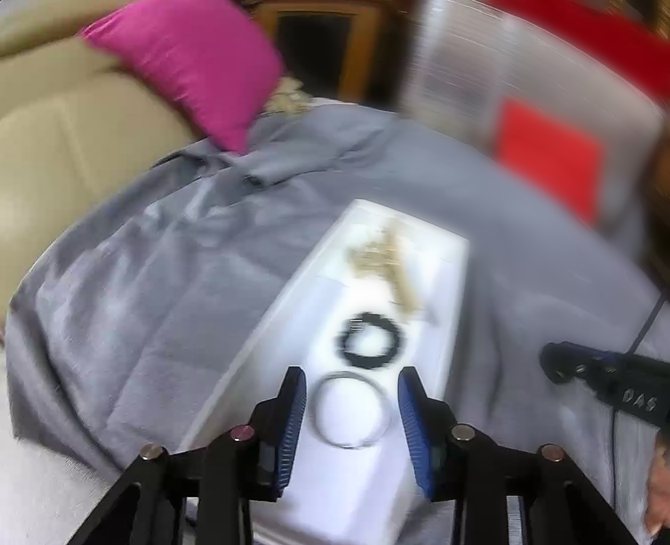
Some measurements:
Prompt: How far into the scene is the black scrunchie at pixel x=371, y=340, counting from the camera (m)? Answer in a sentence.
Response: The black scrunchie at pixel x=371, y=340 sits about 0.260 m away.

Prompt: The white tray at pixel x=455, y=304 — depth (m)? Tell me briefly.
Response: Around 0.257 m.

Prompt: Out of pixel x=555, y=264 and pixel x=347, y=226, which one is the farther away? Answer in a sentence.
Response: The farther one is pixel x=555, y=264.

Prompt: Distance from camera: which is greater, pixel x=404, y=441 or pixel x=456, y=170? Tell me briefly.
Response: Looks like pixel x=456, y=170.

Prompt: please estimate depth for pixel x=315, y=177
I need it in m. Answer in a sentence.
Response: I'd estimate 0.513 m.

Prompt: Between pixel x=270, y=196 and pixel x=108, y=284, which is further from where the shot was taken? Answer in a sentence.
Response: Pixel x=270, y=196 sits farther back.

